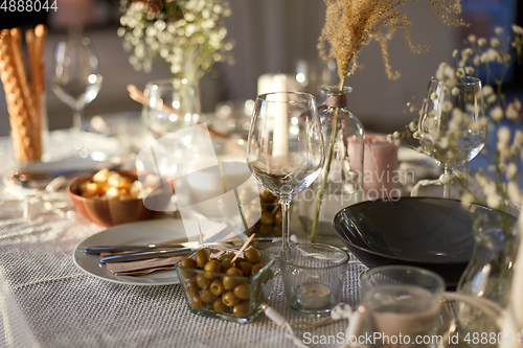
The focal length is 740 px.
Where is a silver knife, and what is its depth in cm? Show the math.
Location: (137, 248)
Edge pixels: (84, 250), (199, 245)
Apparent size = sqrt((199 - 84)**2 + (250 - 245)**2) = 115 px
True size ~ 15.7 cm
Depth = focal length * true size / apparent size = 740 * 15.7 / 115 = 101.0 cm
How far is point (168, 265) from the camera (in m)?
0.97
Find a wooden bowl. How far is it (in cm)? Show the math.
Location: (116, 206)
Edge pixels: (71, 200), (165, 206)
Apparent size = sqrt((165 - 71)**2 + (206 - 200)**2) = 94 px
True size ~ 14.6 cm
Depth = focal length * true size / apparent size = 740 * 14.6 / 94 = 114.9 cm
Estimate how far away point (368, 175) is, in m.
1.13
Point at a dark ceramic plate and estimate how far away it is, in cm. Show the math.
Location: (410, 233)
Edge pixels: (333, 225), (473, 239)
Apparent size = sqrt((473 - 333)**2 + (239 - 225)**2) = 141 px
True size ~ 18.7 cm
Depth = focal length * true size / apparent size = 740 * 18.7 / 141 = 98.1 cm
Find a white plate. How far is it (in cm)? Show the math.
Location: (133, 238)
Edge pixels: (74, 262), (219, 224)
Apparent size = sqrt((219 - 74)**2 + (262 - 224)**2) = 150 px
True size ~ 22.0 cm
Depth = focal length * true size / apparent size = 740 * 22.0 / 150 = 108.5 cm
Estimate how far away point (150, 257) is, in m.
0.98
